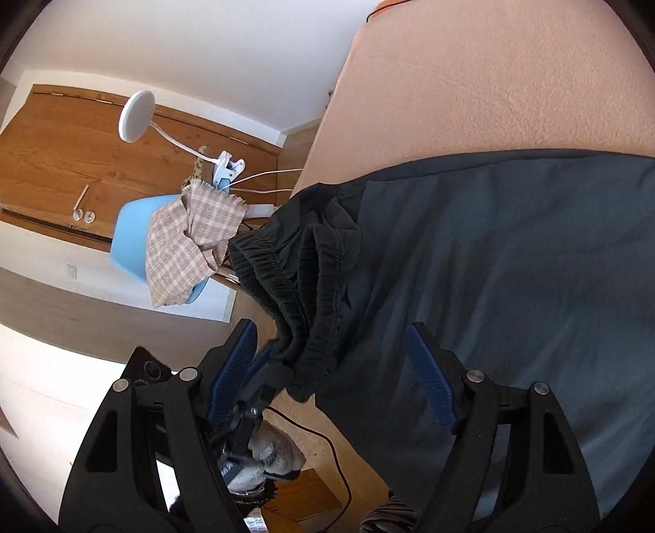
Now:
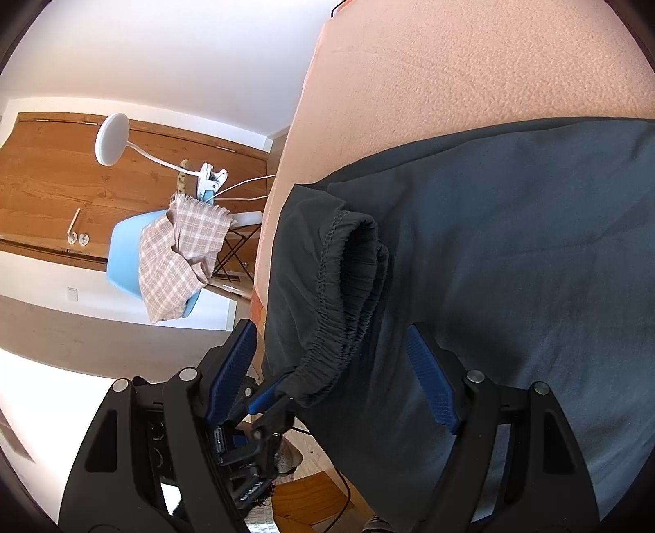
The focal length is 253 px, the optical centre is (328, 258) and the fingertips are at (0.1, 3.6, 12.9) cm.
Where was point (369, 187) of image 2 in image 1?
[404, 191]
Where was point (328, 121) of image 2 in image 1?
[365, 123]
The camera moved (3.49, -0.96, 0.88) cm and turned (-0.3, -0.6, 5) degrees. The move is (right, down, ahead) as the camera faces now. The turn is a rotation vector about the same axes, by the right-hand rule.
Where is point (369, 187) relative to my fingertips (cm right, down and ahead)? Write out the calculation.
Match in image 1: (404, 191)
Lens distortion: too large to triangulate
Estimated depth ≈ 17.9 cm
Right of the camera ≈ 3.0 cm
Down from the camera ≈ -5.2 cm
Offset = (right, down, depth) - fingertips = (3.0, -5.2, 17.9) - (0.1, 3.6, 12.9) = (2.9, -8.8, 5.0) cm
Between the fingers? no
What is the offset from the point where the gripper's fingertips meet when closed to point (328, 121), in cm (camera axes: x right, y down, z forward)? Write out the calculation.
Match in image 1: (365, 123)
Lens distortion: too large to triangulate
Estimated depth ≈ 28.2 cm
Right of the camera ≈ -0.1 cm
Down from the camera ≈ -17.0 cm
Offset = (right, down, depth) - fingertips = (-0.1, -17.0, 28.2) - (0.1, 3.6, 12.9) = (-0.2, -20.6, 15.3) cm
Between the fingers? no
